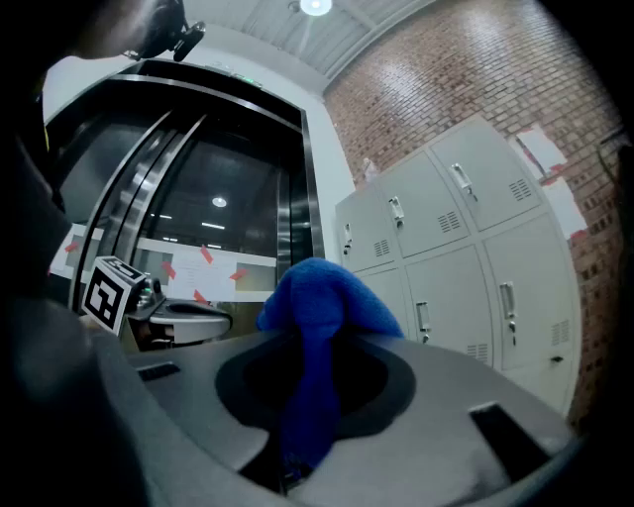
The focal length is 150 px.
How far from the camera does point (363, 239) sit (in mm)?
704

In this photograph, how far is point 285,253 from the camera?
0.86 meters

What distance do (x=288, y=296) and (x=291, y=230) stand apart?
0.85 meters

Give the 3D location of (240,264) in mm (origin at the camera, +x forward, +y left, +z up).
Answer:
(687, 386, -64)

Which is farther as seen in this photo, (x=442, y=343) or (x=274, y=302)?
(x=442, y=343)

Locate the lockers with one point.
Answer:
[467,252]

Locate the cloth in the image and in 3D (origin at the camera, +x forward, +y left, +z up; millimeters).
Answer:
(317, 347), at (84, 1, -60)

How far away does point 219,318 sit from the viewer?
169 mm

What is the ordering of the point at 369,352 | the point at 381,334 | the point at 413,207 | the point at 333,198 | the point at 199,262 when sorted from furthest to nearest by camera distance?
the point at 333,198
the point at 199,262
the point at 413,207
the point at 381,334
the point at 369,352

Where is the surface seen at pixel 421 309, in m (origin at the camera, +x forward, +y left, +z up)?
(0.446, -0.363, -0.202)

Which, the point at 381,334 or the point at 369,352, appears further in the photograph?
the point at 381,334

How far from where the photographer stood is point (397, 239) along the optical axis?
22.15 inches

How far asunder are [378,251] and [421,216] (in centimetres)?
22.5

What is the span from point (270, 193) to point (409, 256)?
0.89m

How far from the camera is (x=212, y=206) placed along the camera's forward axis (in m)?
0.69

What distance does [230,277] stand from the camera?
63.7cm

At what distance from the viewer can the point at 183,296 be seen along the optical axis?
1.591 feet

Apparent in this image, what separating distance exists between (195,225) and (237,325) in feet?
1.70

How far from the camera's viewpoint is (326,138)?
1.40 m
